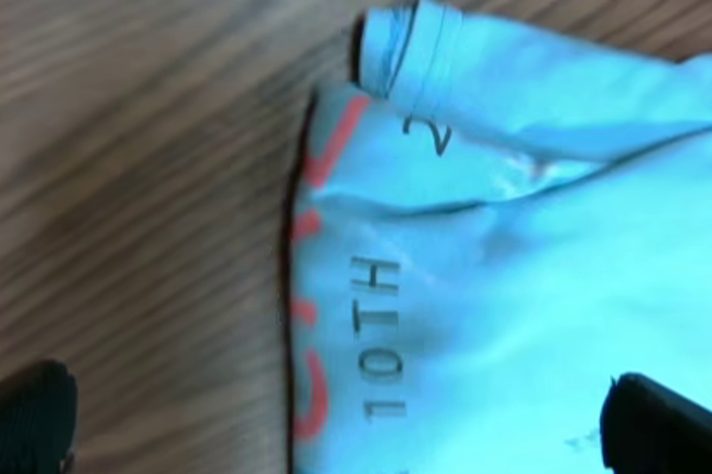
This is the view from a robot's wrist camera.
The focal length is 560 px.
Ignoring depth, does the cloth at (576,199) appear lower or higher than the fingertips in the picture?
The cloth at (576,199) is higher in the picture.
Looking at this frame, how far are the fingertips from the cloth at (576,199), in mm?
Distance is 117mm.
